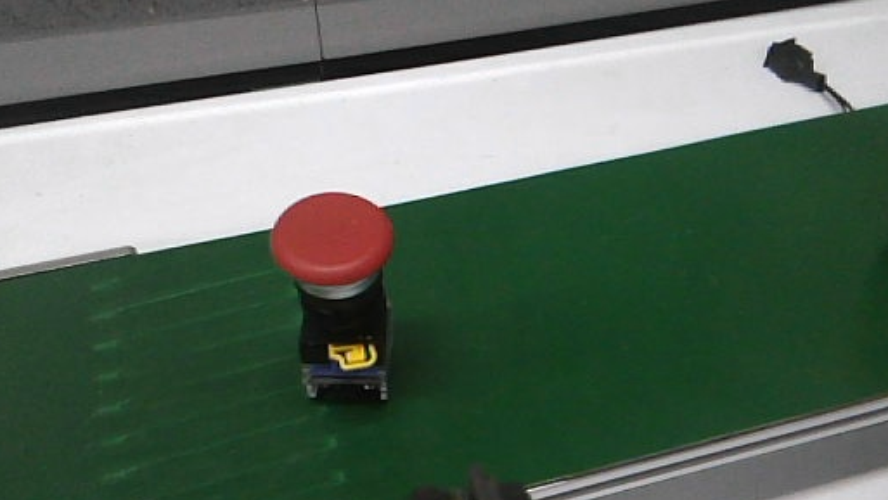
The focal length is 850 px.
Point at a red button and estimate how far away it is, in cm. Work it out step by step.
Location: (333, 239)
Edge pixels: (272, 238), (392, 238)
Span in pixels = 392 - 272 = 120 px
Physical span ~ 3.6 cm
Depth = focal length * physical span / span in pixels = 850 * 3.6 / 120 = 25.5 cm
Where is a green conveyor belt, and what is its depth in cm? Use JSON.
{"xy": [603, 315], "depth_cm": 34.1}
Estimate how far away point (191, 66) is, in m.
0.511
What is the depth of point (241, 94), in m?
0.524
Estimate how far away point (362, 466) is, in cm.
30.0
